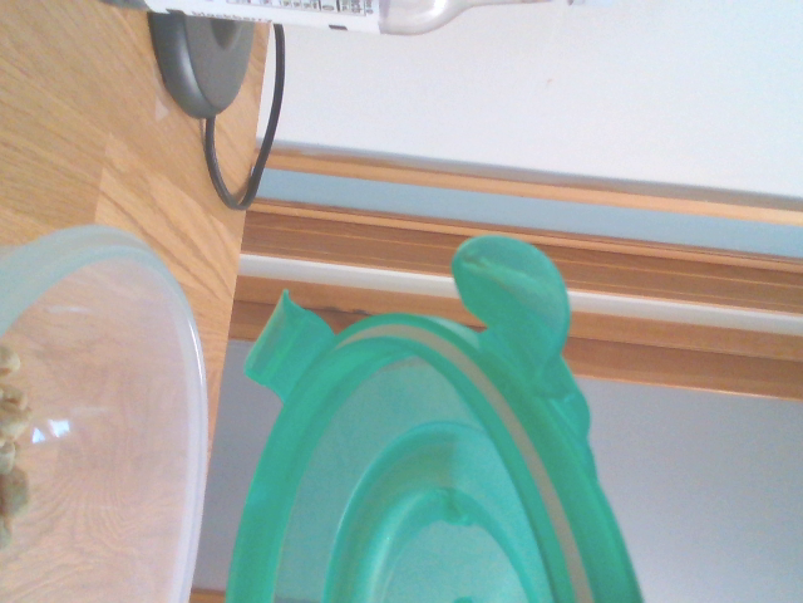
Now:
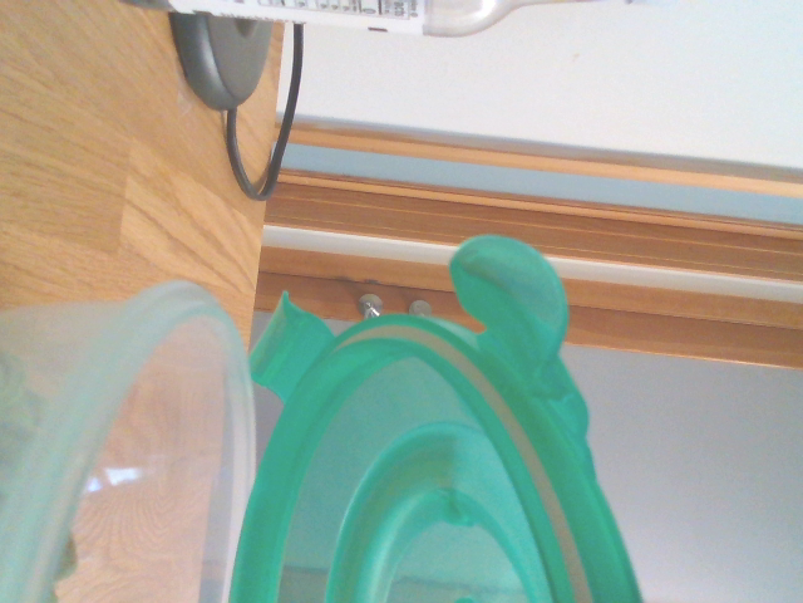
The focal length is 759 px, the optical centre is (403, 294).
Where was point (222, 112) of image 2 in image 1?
[201, 120]
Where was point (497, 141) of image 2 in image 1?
[477, 166]
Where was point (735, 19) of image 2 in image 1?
[699, 44]
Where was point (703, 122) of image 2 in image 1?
[674, 147]
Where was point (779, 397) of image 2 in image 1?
[765, 429]
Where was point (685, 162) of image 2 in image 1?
[660, 187]
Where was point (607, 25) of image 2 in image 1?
[577, 51]
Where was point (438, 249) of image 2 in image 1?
[428, 279]
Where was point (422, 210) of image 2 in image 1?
[409, 240]
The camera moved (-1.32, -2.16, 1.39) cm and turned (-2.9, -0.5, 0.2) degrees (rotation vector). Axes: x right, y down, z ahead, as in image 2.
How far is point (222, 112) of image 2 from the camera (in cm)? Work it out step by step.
Match in image 1: (201, 120)
Lens distortion: small
With the camera's turn undone = (201, 120) rotated by (2.9, 0.5, -0.2) degrees = (205, 80)
Parallax in y = 80 − 112 = -32 px
Pixels from centre = 80 − 294 = -214 px
Depth = (focal length × move down − pixels from centre × move ahead) ÷ parallax = (759 × (-2.16) − (-214) × 1.39) ÷ (-32) = (-1639.44 − (-297.46)) ÷ (-32) = -1341.98 ÷ (-32) = 41.9 cm
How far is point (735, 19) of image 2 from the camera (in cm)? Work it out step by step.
Match in image 1: (699, 44)
Lens distortion: small
With the camera's turn undone = (699, 44) rotated by (2.9, 0.5, -0.2) degrees = (711, -1)
Parallax in x = 711 − 735 = -24 px
Pixels from centre = 711 − 403 = 308 px
Depth = (focal length × move right − pixels from centre × move ahead) ÷ parallax = (759 × (-1.32) − 308 × 1.39) ÷ (-24) = (-1001.88 − 428.12) ÷ (-24) = -1430 ÷ (-24) = 59.6 cm
